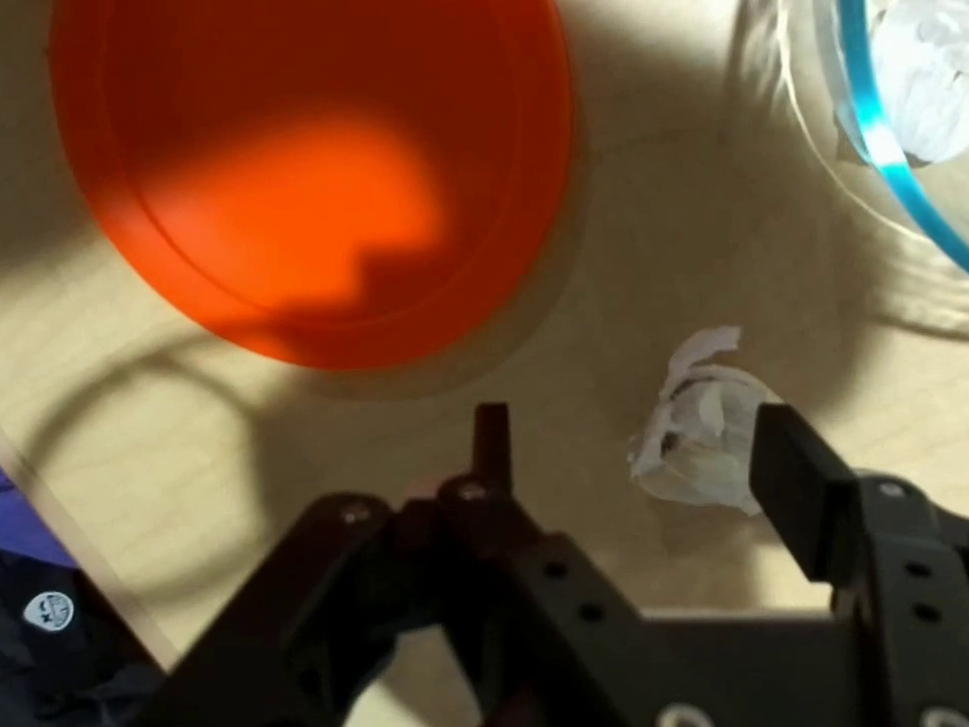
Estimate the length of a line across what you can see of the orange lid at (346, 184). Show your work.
Physical size ≈ 15.4 cm
Edges: (79, 184), (564, 184)
Size in pixels = 564 − 79 = 485 px
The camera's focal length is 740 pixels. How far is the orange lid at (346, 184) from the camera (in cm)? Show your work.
Distance = focal length × physical size / size in pixels = 740 × 15.4 / 485 = 23.5 cm
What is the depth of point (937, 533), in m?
0.112
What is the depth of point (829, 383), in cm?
23.0
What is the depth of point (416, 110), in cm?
21.4
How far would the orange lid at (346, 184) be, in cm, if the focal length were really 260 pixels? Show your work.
Distance = focal length × physical size / size in pixels = 260 × 15.4 / 485 = 8.3 cm
